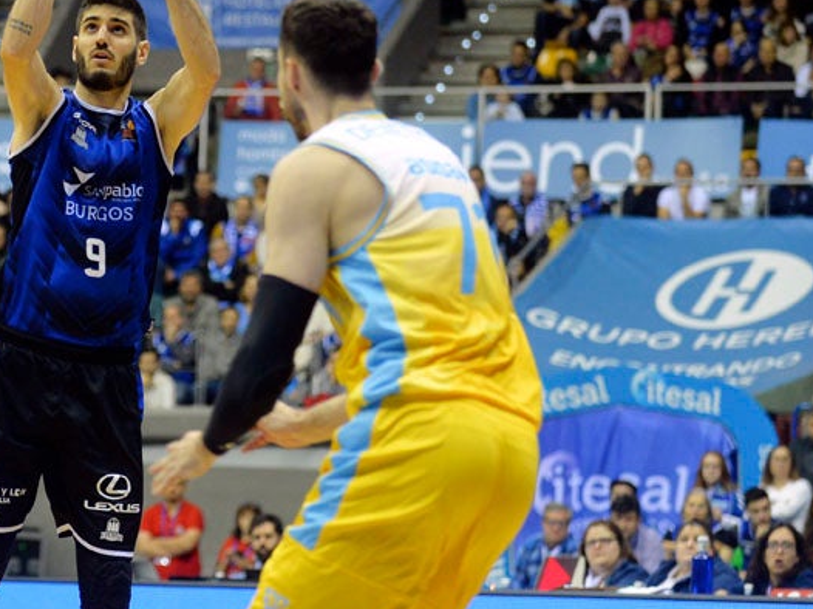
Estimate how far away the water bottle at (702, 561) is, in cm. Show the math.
Endpoints: (706, 535), (702, 594)
Real size ≈ 31.6 cm
Size in pixels = √((706 − 702)² + (594 − 535)²) = 59 px
Focal length ≈ 2330 px
Depth = focal length × real size ÷ size in pixels = 2330 × 31.6 ÷ 59 = 1247.9 cm
